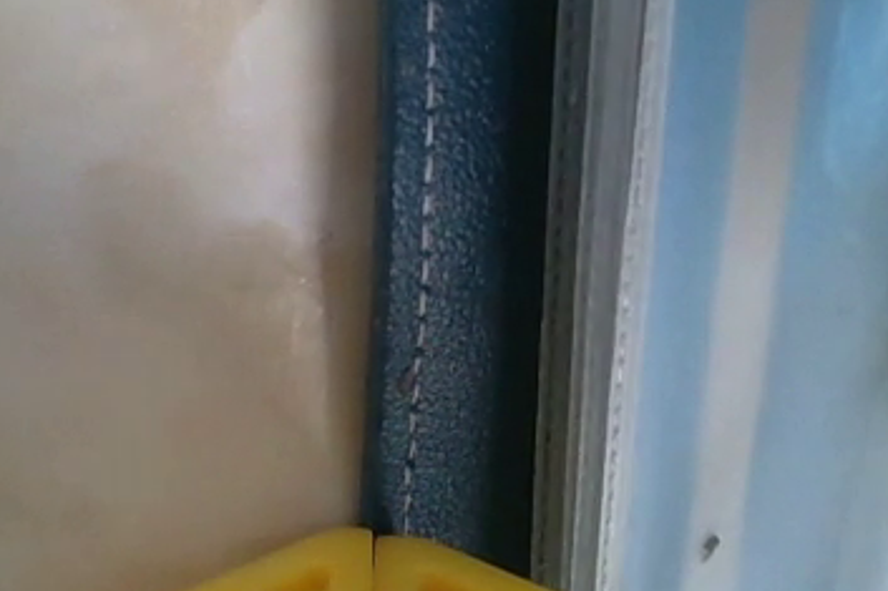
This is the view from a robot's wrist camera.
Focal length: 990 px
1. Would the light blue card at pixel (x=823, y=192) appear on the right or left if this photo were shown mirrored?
Left.
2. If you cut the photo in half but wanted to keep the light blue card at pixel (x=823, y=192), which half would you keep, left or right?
Right.
